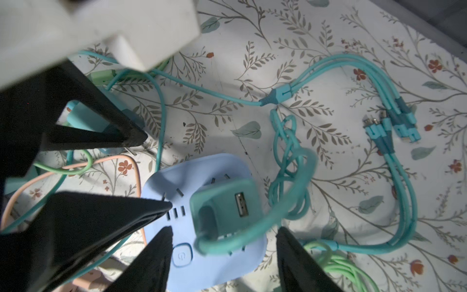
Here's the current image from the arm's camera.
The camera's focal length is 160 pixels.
<question>Next target the teal plug at pixel (226, 209): what gripper-frame move gets the fingertips there in cm? Format: JSON Positive means right and up and forward.</question>
<answer>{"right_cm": 0.1, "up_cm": 1.4, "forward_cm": 0.5}</answer>
